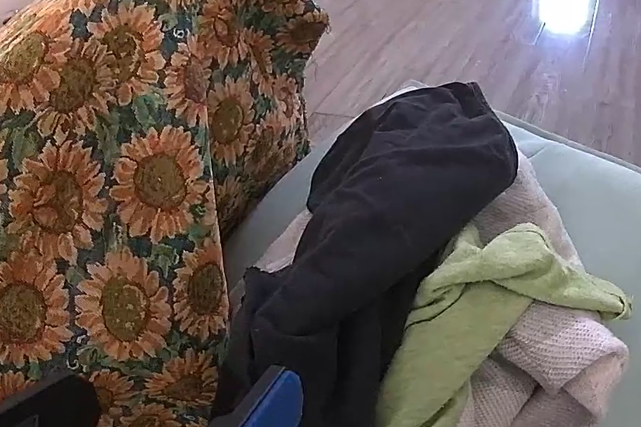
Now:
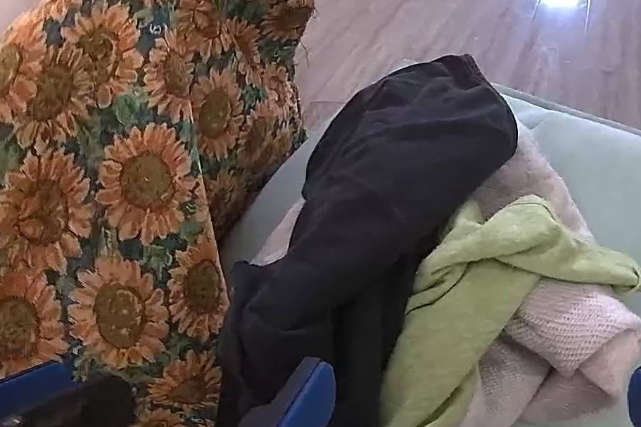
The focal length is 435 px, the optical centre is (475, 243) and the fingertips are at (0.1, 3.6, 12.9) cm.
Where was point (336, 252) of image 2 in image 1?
[346, 266]
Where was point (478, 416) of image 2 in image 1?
out of view
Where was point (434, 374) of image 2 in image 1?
[429, 386]
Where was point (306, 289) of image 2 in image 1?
[316, 298]
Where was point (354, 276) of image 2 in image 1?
[361, 289]
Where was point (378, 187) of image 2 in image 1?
[387, 207]
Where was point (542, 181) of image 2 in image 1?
[538, 210]
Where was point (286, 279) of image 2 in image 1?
[297, 288]
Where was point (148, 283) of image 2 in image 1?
[154, 281]
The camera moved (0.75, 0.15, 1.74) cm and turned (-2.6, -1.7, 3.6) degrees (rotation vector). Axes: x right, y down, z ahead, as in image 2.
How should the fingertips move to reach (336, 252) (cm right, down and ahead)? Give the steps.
In image 1: (346, 266)
Lens distortion: small
With the camera's turn undone = (346, 266) rotated by (2.6, 1.7, -3.6) degrees = (361, 254)
Disparity in x = 361 - 336 = 25 px
Pixels from centre = 361 - 475 = -114 px
Depth = (focal length * move right - pixels from centre * move ahead) / disparity = (435 * 0.75 - (-114) * 1.74) / 25 = (326.25 - (-198.36)) / 25 = 524.61 / 25 = 21.0 cm
Right of the camera ≈ -7.0 cm
Down from the camera ≈ 0.5 cm
From the fingertips = (right, down, depth) - fingertips = (-7.0, 0.5, 21.0) - (0.1, 3.6, 12.9) = (-7.1, -3.1, 8.1) cm
Would the fingertips close on that exact spot? no
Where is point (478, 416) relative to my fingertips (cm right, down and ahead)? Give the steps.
In image 1: out of view, so can't triangulate
Depth ≈ 21.6 cm
Right of the camera ≈ 0.1 cm
Down from the camera ≈ 9.1 cm
From the fingertips = (right, down, depth) - fingertips = (0.1, 9.1, 21.6) - (0.1, 3.6, 12.9) = (0.0, 5.5, 8.7) cm
Would the fingertips close on that exact spot? no
